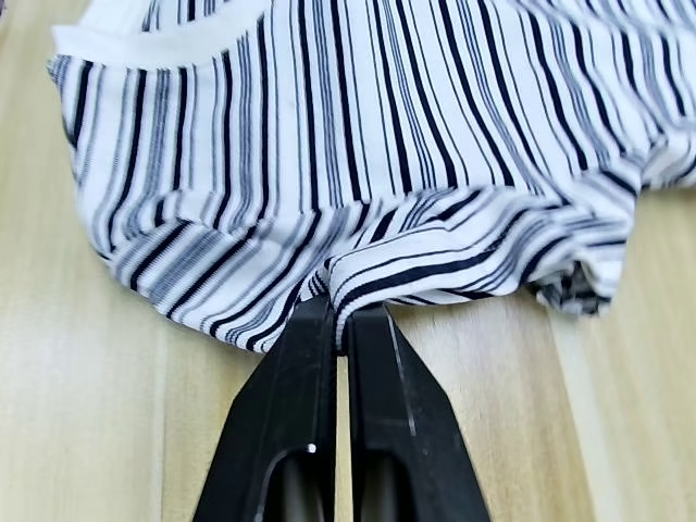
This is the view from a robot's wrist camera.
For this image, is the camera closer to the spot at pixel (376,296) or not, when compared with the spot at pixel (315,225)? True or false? true
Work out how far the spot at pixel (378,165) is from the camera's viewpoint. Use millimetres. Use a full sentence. The camera's distance to the spot at pixel (378,165) comes out to 128mm.
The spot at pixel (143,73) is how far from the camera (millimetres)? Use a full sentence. The spot at pixel (143,73) has a depth from the camera of 135mm.
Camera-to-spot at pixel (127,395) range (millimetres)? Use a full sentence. The camera is separated from the spot at pixel (127,395) by 117mm.
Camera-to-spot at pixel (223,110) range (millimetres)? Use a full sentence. The photo places the spot at pixel (223,110) at a depth of 136mm.
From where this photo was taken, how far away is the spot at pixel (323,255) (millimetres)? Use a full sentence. In this image, the depth of the spot at pixel (323,255) is roughly 120mm.
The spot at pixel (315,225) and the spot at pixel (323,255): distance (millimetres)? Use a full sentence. The Euclidean distance from the spot at pixel (315,225) to the spot at pixel (323,255) measures 11mm.
